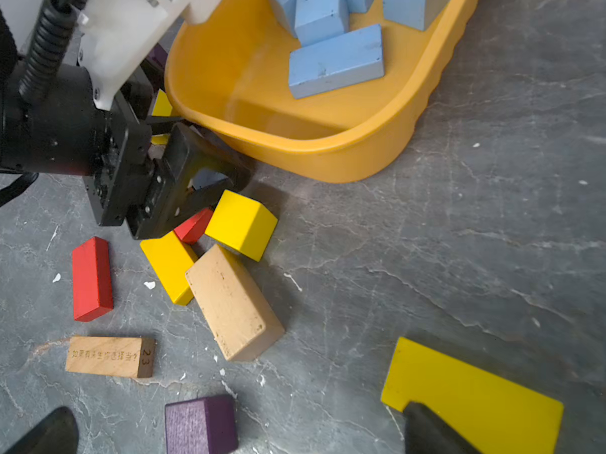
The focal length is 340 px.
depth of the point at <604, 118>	192 millimeters
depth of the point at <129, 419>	215 millimeters
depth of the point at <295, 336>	201 millimeters
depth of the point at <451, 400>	159 millimeters
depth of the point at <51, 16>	115 millimeters
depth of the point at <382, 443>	174 millimeters
